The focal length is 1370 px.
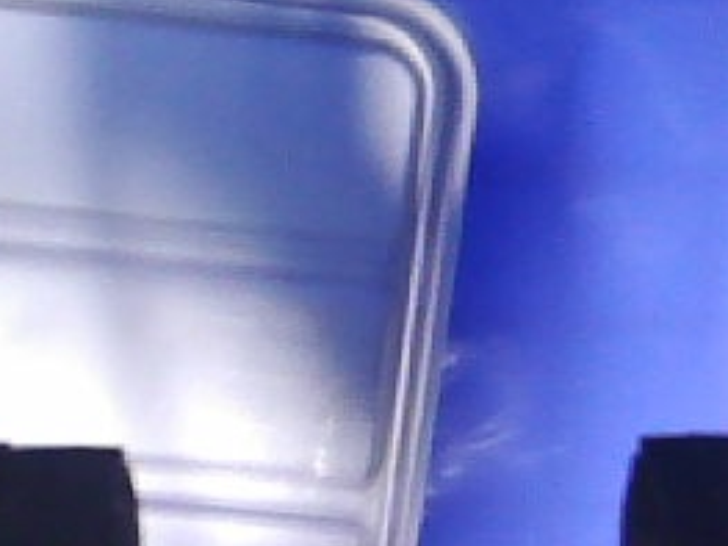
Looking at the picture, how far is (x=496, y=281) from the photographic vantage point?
0.25m

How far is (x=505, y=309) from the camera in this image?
24.9 centimetres

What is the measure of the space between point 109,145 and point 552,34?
82 mm

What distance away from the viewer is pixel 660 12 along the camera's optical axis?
0.25 meters

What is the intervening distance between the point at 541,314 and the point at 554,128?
34 mm

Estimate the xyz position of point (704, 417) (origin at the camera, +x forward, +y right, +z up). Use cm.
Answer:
(25.8, 6.3, -2.6)

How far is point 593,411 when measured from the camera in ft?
0.83

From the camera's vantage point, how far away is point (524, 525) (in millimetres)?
252

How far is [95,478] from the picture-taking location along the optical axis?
102 mm

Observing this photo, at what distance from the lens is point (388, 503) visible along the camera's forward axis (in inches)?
9.90

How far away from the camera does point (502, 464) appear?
252 millimetres

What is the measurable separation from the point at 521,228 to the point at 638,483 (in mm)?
145

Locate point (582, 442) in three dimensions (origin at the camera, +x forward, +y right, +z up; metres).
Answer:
(0.253, 0.040, -0.030)

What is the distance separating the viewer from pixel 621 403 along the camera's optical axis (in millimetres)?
253

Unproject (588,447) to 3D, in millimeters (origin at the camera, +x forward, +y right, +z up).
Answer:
(253, 41, -31)

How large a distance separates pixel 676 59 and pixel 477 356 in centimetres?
6.5
